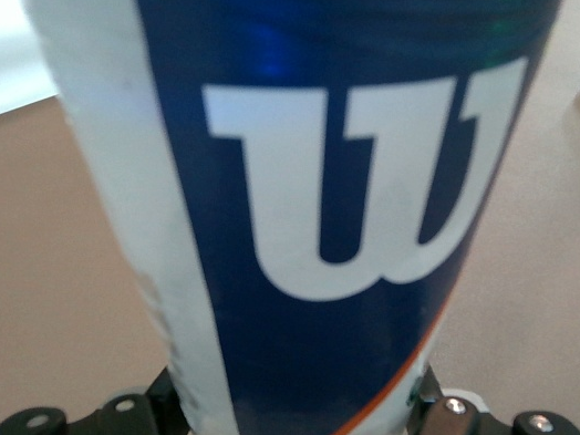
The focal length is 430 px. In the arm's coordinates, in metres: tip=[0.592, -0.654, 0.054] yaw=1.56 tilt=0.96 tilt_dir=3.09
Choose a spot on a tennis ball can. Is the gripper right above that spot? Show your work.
Tennis ball can: pixel (292, 112)
Going straight down, the gripper lands at: (301, 431)
Gap right in the image ≈ 0.000 m
Gap up in the image ≈ -0.035 m (measured in the arm's xy plane; from this camera angle, the point appears above the landing spot)
Image right, in the arm's axes = (cos(yaw), sin(yaw)) = (cos(1.56), sin(1.56)) = (0.011, 1.000)
Image up, in the arm's axes = (-sin(yaw), cos(yaw)) = (-1.000, 0.011)
Move = gap right × image right + gap up × image up = 0.000 × (0.011, 1.000) + (-0.035) × (-1.000, 0.011) = (0.035, 0.000) m
Goal = tip + move = (0.592, -0.654) + (0.035, 0.000) = (0.627, -0.654) m
Length of the move = √(0.035² + 0.000²) = 0.035 m
Lined up (within 0.02 m)? 0.035 ≥ 0.02, so no
